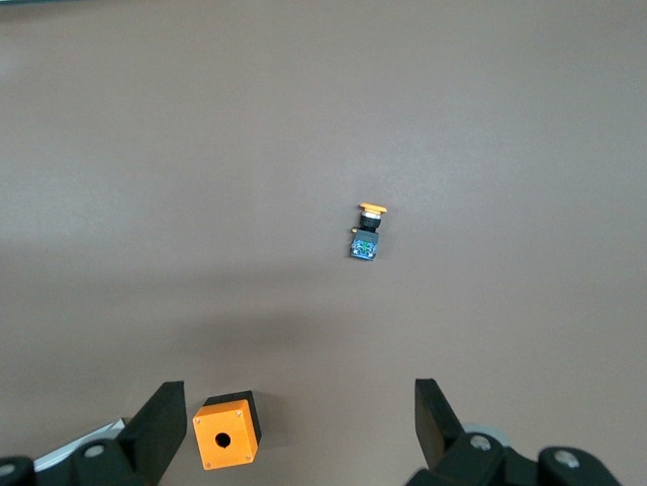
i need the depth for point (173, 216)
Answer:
Around 0.584 meters.
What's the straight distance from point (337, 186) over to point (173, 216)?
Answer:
Around 0.249 meters.
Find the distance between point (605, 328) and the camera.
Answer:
Around 0.570 meters.
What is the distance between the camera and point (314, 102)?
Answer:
Around 0.563 meters.
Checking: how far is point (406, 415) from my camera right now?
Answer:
Around 0.592 meters.
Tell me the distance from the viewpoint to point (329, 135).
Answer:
Around 0.566 meters.
